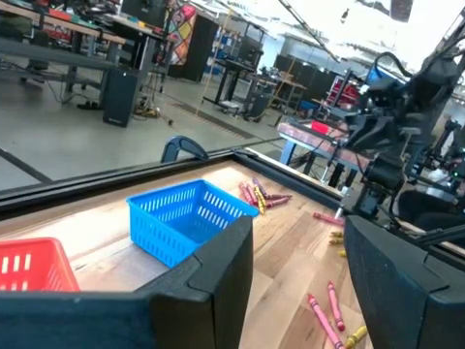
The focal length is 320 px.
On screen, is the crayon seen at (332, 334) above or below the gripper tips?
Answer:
below
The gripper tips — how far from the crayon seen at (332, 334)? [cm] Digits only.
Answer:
29.9
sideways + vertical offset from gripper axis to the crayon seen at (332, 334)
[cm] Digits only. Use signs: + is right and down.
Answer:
5.5, 23.4
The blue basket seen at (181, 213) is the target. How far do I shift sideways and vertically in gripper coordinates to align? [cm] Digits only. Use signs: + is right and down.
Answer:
-15.0, 15.4
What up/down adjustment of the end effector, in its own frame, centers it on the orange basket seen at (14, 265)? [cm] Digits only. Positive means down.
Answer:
9.4
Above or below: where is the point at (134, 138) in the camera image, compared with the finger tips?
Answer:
above
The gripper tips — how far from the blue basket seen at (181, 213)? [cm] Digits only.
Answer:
38.7
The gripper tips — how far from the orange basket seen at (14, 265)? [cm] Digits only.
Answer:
26.0
